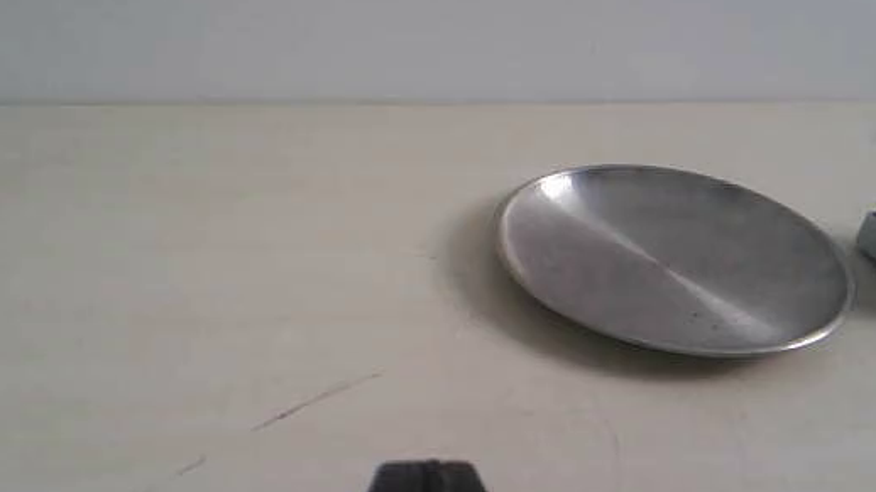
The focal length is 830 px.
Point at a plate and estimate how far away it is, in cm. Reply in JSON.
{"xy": [672, 257], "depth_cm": 49.5}
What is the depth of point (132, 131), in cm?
60.7
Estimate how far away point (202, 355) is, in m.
0.404
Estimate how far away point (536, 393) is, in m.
0.392
